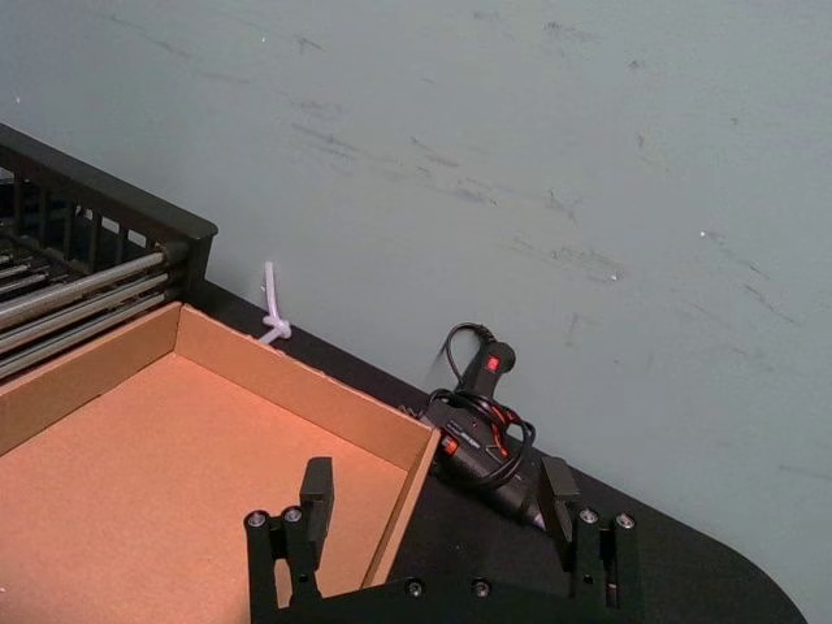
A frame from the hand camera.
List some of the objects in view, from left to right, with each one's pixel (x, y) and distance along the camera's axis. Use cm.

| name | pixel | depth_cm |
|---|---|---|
| black metal rack | [85, 251] | 38.9 |
| cardboard box | [133, 460] | 27.5 |
| white zip tie | [281, 326] | 42.2 |
| black heat gun | [485, 449] | 33.9 |

